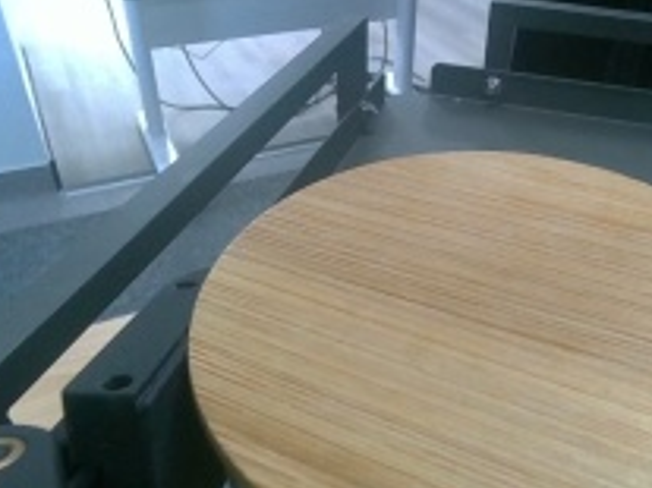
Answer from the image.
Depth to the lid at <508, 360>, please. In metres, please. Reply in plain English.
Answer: It's 0.06 m away.
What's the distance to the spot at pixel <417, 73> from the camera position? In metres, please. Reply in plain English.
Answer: 2.24 m, roughly.
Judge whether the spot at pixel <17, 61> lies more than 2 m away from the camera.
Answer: nope
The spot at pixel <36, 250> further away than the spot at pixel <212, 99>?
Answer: nope
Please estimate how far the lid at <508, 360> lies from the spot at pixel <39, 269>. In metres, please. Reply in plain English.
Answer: Just about 1.53 m.
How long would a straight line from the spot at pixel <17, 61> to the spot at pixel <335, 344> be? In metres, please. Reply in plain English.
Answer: Roughly 1.64 m in a straight line.
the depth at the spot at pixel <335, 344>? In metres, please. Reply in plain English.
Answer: Close to 0.06 m.
